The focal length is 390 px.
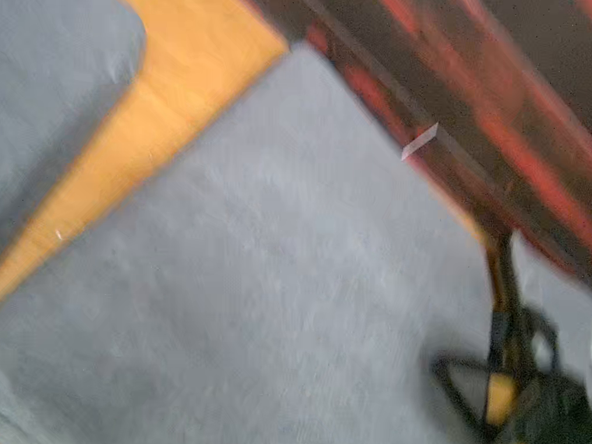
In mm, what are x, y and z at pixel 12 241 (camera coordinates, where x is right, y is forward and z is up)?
(-143, 185, -9)

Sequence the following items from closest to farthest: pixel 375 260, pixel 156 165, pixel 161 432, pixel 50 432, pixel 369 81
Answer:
pixel 50 432 < pixel 161 432 < pixel 156 165 < pixel 375 260 < pixel 369 81

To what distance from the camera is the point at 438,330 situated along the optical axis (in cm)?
32.3

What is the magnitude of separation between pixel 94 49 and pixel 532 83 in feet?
1.473

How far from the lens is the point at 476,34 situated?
0.443 m

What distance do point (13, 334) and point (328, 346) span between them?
6.53 inches

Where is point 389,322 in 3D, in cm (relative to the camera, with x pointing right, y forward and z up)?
(6.7, 28.7, -6.9)

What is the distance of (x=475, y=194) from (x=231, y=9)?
0.395 meters

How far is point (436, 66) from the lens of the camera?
18.63 inches

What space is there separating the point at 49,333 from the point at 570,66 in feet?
1.726

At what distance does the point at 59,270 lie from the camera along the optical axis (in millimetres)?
160

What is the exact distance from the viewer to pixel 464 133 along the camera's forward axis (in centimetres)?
52.0

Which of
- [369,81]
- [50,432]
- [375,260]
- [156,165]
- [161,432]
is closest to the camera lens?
[50,432]

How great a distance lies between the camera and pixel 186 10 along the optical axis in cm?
37.3

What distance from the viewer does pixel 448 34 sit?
1.473 ft

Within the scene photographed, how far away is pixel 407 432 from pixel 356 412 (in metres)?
0.046

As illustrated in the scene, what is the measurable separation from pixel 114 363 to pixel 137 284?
35 millimetres

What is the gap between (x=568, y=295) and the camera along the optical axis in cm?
55.3

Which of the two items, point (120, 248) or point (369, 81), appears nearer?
point (120, 248)

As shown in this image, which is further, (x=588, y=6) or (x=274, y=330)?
(x=588, y=6)

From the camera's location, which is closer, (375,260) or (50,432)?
(50,432)

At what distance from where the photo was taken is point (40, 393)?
0.139m

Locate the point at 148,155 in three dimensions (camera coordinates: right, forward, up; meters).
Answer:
(-0.101, 0.263, 0.041)
